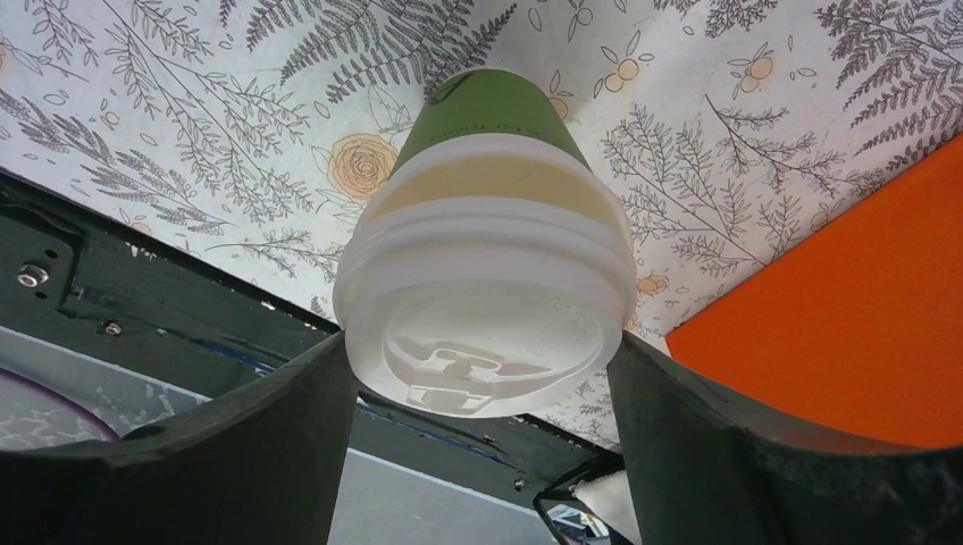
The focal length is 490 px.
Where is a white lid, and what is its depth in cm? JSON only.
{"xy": [486, 283], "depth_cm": 11.3}
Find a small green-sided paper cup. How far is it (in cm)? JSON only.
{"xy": [486, 101], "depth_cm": 17.7}
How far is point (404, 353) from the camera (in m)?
0.133
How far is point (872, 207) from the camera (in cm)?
26.2
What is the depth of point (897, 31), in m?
0.213
